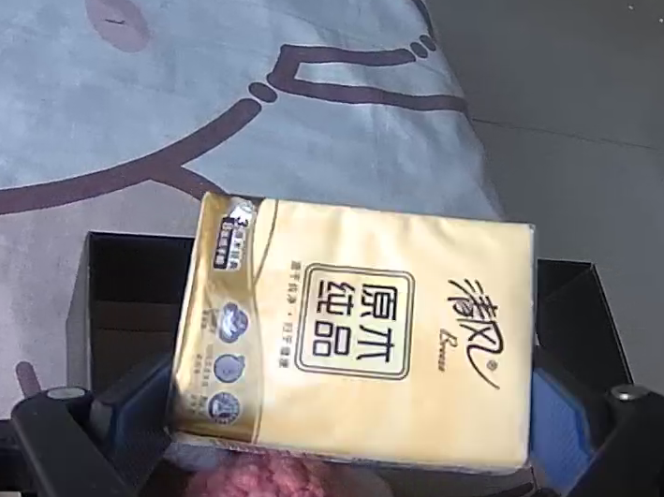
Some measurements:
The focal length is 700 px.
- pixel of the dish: not in frame
